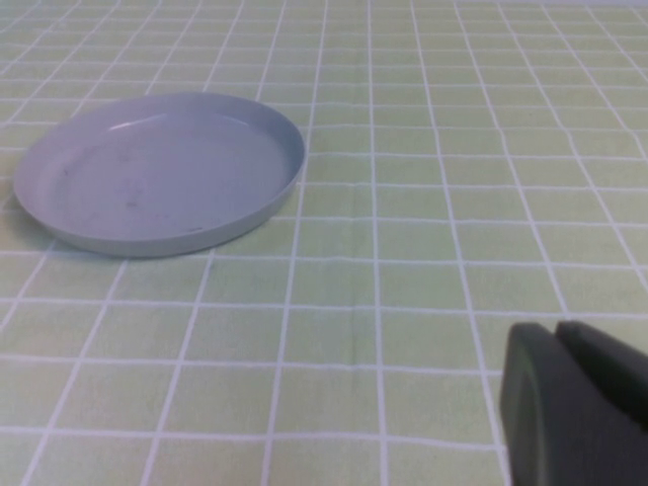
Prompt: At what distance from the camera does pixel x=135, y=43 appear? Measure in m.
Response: around 0.613 metres

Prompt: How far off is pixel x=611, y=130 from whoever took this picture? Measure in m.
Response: around 0.482 metres

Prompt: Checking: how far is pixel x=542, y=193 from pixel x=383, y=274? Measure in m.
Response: around 0.141 metres

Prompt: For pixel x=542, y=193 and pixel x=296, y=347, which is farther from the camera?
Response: pixel x=542, y=193

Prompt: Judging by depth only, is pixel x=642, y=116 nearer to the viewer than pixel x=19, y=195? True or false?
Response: false

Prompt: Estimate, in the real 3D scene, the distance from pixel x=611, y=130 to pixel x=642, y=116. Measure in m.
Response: around 0.041 metres

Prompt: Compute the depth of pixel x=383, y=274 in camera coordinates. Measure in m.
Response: around 0.347 metres

